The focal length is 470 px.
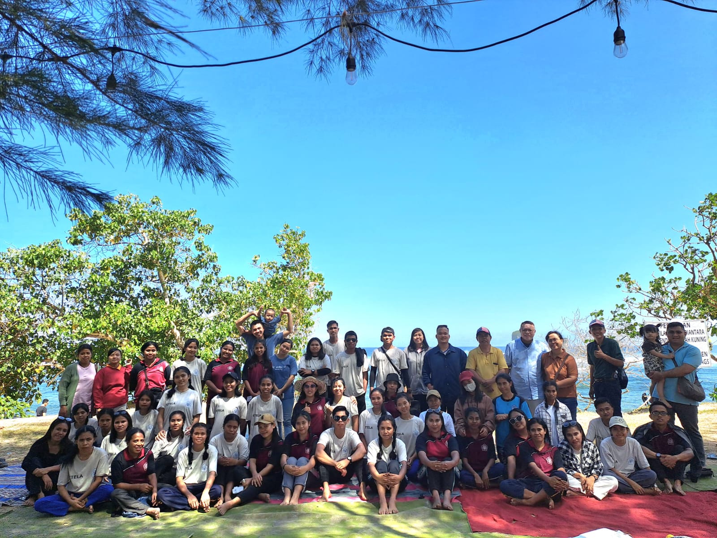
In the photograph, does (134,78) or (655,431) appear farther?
(655,431)

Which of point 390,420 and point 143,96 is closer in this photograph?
point 143,96

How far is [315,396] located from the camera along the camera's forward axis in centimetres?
569

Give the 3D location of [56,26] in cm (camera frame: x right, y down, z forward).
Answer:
(-135, -108, 209)

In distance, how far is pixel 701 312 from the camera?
9094 mm

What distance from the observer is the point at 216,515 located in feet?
14.5

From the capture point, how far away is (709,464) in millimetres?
5617

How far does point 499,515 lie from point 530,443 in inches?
36.7

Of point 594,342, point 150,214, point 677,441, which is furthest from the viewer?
point 150,214

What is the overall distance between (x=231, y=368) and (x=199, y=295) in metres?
6.64

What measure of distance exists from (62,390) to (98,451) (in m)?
1.44

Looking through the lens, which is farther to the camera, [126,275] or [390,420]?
[126,275]

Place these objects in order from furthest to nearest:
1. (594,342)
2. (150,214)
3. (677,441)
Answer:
(150,214) → (594,342) → (677,441)

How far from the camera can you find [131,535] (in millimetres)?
3941

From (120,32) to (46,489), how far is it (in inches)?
180

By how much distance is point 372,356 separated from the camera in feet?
20.4

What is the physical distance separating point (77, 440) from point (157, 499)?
1048 mm

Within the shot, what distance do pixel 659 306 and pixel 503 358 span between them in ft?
21.2

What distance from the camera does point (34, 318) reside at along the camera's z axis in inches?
418

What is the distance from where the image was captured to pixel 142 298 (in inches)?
465

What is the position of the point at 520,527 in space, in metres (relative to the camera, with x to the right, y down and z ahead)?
(1.37, 2.18, 3.95)

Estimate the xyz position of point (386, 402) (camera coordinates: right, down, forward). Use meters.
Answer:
(0.34, 1.64, 5.76)

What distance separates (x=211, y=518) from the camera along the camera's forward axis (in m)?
4.35
